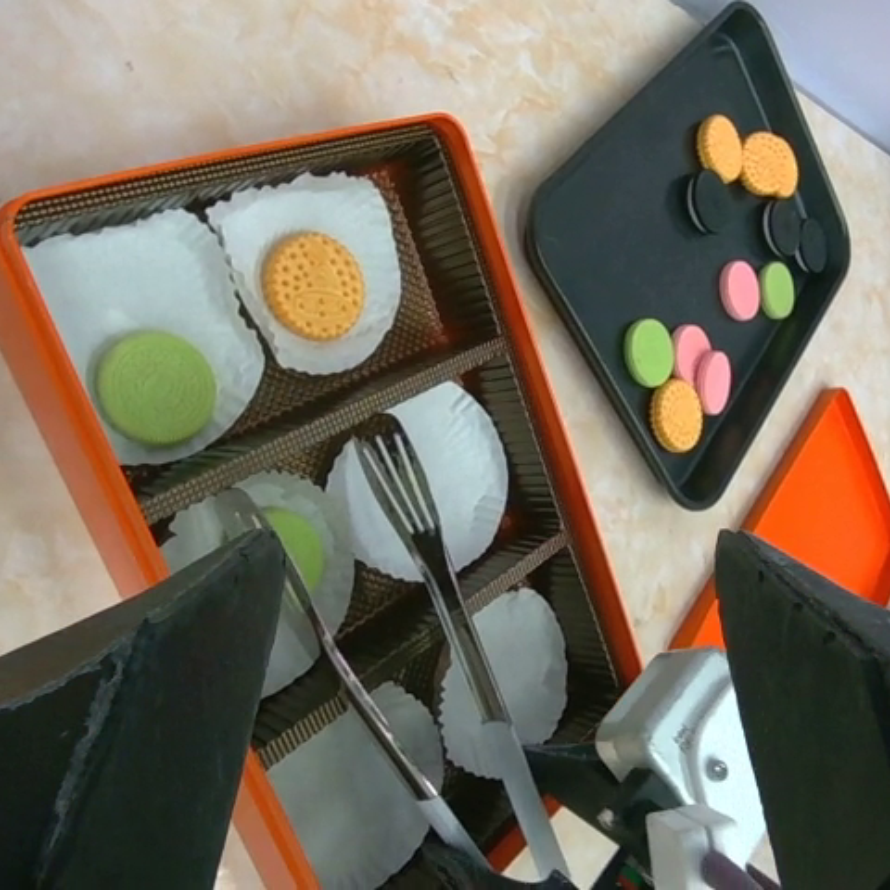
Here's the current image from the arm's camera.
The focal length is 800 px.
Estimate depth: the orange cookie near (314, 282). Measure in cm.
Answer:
35 centimeters
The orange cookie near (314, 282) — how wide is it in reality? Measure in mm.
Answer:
48 millimeters
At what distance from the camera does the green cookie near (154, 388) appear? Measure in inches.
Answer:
12 inches
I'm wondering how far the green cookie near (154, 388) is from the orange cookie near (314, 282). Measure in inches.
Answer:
3 inches
